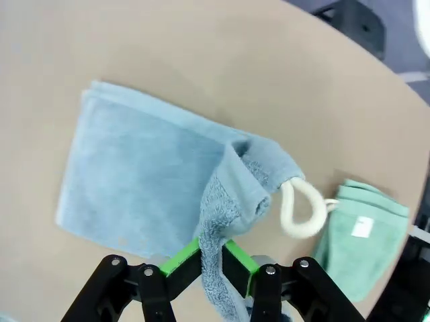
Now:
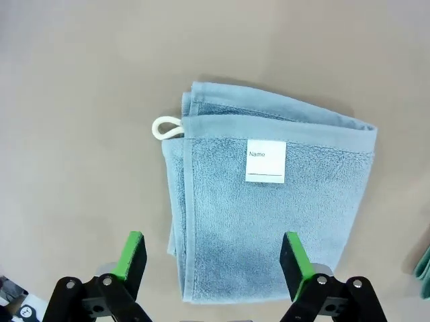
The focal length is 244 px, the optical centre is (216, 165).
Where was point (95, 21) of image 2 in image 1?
[40, 24]
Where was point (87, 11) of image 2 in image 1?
[37, 15]
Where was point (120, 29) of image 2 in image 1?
[56, 34]
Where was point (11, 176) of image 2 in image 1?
out of view
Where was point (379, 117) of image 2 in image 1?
[245, 122]
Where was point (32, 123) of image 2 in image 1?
out of view
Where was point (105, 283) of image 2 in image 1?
on the gripper
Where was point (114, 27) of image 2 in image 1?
[52, 31]
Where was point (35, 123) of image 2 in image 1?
out of view
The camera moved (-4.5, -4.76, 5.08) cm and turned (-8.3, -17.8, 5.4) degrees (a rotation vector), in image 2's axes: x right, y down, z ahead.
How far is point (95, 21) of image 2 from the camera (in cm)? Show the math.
Match in image 1: (40, 24)
Lens distortion: too large to triangulate
Depth by eye ≈ 18.7 cm
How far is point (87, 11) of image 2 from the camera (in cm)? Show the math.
Match in image 1: (37, 15)
Lens distortion: too large to triangulate
Depth by eye ≈ 18.4 cm
